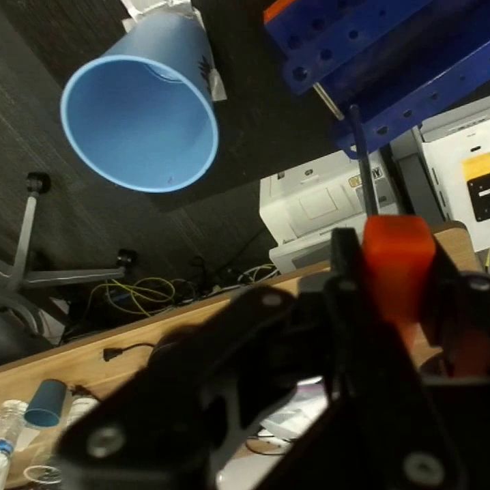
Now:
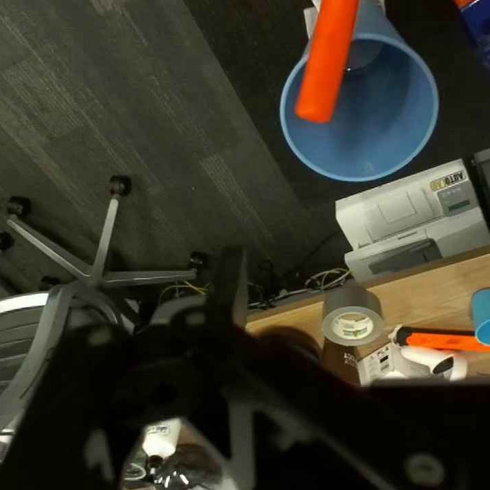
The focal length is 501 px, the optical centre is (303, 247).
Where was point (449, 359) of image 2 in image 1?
hidden
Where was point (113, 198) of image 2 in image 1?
[31, 196]
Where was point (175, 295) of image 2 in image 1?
[105, 293]
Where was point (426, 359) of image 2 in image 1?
hidden
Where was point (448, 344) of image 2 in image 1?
hidden
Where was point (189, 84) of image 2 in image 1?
hidden
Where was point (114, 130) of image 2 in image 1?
[29, 126]
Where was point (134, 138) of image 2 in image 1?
[50, 134]
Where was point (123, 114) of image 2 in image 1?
[36, 110]
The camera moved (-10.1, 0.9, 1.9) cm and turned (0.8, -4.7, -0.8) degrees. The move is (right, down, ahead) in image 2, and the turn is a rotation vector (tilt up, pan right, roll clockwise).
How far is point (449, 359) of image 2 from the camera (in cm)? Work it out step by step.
Match in image 1: hidden, so can't triangulate
Depth ≈ 99.3 cm
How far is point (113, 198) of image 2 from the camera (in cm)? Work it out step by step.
Match in image 1: (31, 196)
Lens distortion: small
With the camera's turn undone = (31, 196) rotated by (-0.8, 4.7, 0.8) degrees = (83, 202)
Parallax in x = 83 − 113 = -30 px
Pixels from centre = 83 − 303 = -220 px
Depth = (focal length × move right − pixels from centre × move ahead) / parallax = (501 × (-10.1) − (-220) × 1.9) / (-30) = (-5060.1 − (-418)) / (-30) = -4642.1 / (-30) = 154.7 cm
